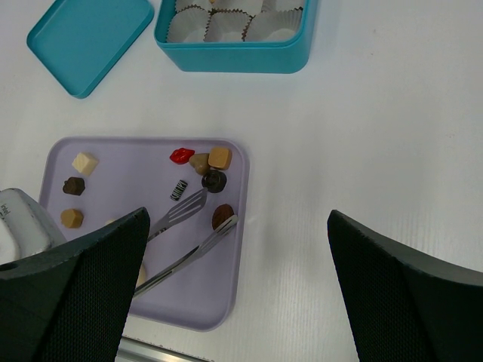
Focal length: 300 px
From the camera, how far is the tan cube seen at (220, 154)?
roughly 34.9 centimetres
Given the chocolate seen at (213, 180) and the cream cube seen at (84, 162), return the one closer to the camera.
the chocolate
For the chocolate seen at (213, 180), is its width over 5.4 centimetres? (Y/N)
N
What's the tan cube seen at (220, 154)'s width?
roughly 2.7 centimetres
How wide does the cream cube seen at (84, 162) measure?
roughly 2.8 centimetres
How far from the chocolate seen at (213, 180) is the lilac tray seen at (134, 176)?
roughly 12.1 centimetres
